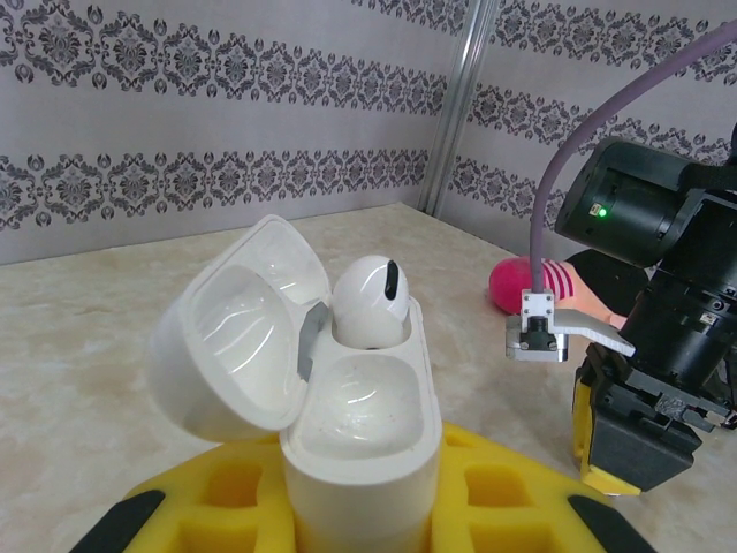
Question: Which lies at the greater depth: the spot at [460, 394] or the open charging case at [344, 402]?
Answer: It's the spot at [460, 394].

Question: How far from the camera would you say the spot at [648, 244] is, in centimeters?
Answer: Close to 26.8 centimeters.

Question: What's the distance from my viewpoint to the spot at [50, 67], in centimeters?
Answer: Depth: 39.8 centimeters.

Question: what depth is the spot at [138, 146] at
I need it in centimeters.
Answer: Looks like 48.2 centimeters.

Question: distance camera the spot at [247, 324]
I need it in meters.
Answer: Around 0.067 meters.

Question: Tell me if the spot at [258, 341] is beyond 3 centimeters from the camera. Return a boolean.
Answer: True

